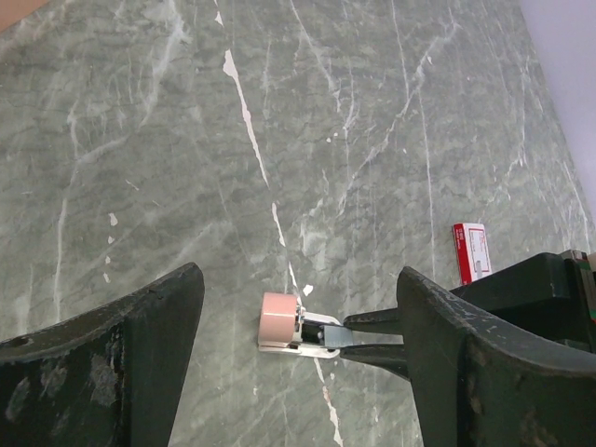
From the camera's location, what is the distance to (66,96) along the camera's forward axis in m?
0.216

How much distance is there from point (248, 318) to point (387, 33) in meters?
0.322

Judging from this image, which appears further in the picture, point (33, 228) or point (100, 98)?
point (100, 98)

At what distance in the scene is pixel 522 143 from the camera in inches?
21.00

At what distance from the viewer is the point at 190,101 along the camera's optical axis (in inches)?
10.14

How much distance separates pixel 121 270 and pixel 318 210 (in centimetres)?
14.1

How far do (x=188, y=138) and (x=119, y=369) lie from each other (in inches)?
7.31

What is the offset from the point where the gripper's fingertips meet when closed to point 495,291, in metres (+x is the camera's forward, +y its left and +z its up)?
(0.046, -0.098, -0.015)

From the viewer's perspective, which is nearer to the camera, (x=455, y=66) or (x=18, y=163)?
(x=18, y=163)

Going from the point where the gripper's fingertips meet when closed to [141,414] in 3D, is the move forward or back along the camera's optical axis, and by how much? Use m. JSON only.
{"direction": "back", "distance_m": 0.051}

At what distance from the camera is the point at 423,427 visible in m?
0.111

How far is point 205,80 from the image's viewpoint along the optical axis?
268 mm

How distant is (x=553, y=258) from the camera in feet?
0.584

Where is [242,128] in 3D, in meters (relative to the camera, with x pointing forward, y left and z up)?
(0.276, 0.037, 0.065)

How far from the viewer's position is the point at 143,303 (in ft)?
0.341

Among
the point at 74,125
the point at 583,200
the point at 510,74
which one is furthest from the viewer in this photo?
the point at 583,200

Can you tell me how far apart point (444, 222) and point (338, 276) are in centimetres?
15.1

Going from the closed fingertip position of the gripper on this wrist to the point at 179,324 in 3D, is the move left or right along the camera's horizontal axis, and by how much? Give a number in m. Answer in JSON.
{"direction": "left", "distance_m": 0.037}

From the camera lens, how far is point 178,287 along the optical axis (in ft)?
0.406

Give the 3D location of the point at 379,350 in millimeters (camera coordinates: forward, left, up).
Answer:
(221, -46, -71)

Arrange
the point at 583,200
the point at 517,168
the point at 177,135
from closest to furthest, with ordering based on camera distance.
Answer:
the point at 177,135
the point at 517,168
the point at 583,200

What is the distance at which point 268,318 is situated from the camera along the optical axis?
17.8 cm

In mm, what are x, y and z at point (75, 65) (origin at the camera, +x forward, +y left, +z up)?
(223, 121, 86)

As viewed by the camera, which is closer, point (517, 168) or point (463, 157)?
point (463, 157)

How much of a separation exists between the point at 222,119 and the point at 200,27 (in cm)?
6.7

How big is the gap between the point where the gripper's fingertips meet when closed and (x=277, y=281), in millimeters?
116

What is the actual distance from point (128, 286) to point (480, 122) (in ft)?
1.428
